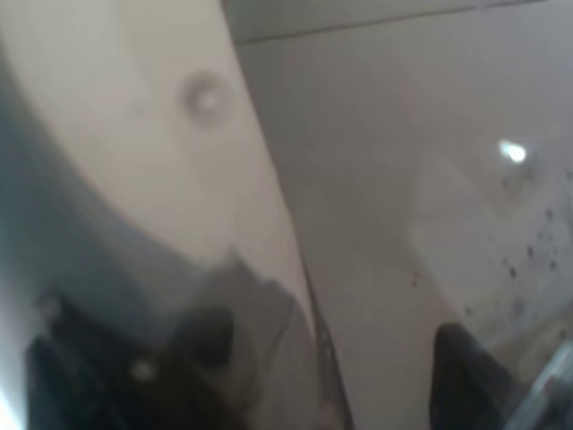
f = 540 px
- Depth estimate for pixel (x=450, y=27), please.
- I'd estimate 411 mm.
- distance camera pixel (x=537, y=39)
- 403 mm.
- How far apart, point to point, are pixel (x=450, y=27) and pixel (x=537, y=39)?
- Just about 63 mm.
